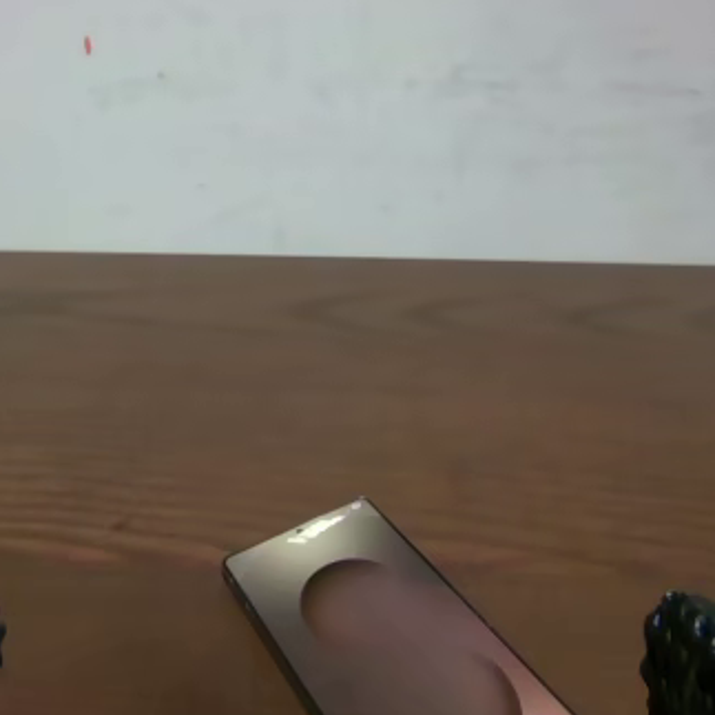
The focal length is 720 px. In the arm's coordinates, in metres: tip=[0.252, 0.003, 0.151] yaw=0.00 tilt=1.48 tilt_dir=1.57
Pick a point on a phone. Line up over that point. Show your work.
Phone: pixel (428, 700)
Going straight down, the gripper lands: below the image
Offset right in the image: about 0.039 m
Offset up in the image: about 0.094 m
Image right, in the arm's axes = (cos(yaw), sin(yaw)) = (cos(0.00), sin(0.00)) = (1.000, 0.000)
Image up, in the arm's axes = (-sin(yaw), cos(yaw)) = (0.000, 1.000)
Move = offset right * image right + offset up * image up = 0.039 * (1.000, 0.000) + 0.094 * (0.000, 1.000) = (0.039, 0.094) m
Goal = tip + move = (0.252, 0.003) + (0.039, 0.094) = (0.291, 0.097) m
Distance to move = sqrt(0.039^2 + 0.094^2) = 0.102 m
Lined up before the move (within 0.02 m)? 0.102 >= 0.02, so no
